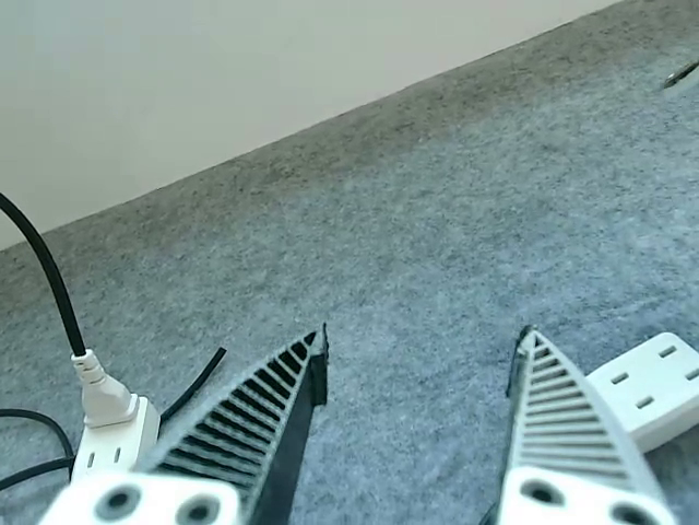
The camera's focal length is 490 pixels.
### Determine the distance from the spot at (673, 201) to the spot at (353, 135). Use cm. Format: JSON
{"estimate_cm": 23.6}

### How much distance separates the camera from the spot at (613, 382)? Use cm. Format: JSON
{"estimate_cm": 18.6}

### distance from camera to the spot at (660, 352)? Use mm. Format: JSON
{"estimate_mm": 188}

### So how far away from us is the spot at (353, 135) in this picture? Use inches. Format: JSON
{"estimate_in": 16.2}

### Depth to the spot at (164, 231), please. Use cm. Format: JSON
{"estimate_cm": 38.6}

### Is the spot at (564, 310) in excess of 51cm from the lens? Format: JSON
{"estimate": false}

